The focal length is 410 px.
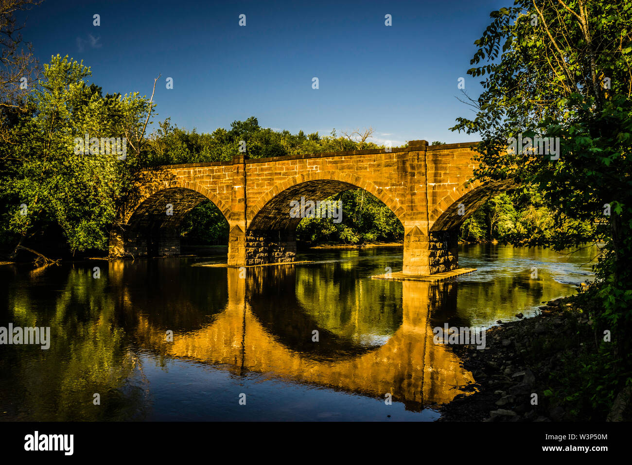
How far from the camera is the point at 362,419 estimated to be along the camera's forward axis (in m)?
4.57

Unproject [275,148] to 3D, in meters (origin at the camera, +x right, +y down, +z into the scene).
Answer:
(-5.79, -11.92, 58.22)

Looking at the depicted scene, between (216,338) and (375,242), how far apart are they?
48.8 meters

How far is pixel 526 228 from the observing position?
6250 mm

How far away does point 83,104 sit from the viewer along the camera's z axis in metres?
26.8

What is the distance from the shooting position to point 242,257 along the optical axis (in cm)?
2412

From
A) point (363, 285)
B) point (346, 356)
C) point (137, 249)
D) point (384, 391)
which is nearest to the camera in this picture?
point (384, 391)

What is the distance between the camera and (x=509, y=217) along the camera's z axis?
44812mm

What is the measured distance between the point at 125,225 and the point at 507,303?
25891 mm

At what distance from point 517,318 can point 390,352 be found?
442 cm

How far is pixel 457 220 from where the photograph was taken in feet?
67.5

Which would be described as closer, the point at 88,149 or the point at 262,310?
the point at 262,310

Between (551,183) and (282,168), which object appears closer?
(551,183)

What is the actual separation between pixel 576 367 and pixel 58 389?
6612 mm

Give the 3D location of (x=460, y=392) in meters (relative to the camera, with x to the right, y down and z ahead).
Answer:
(1.92, 2.14, 5.45)

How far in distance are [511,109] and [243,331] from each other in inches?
266

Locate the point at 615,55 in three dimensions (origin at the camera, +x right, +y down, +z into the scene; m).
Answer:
(4.26, -2.52, 5.81)

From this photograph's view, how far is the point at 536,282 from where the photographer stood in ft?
57.2

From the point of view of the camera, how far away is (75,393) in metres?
5.29

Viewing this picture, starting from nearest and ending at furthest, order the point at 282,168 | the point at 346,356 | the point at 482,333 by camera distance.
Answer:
the point at 346,356 < the point at 482,333 < the point at 282,168

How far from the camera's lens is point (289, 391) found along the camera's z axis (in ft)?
17.9

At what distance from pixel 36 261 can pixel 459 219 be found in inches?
986

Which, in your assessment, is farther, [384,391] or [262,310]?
[262,310]
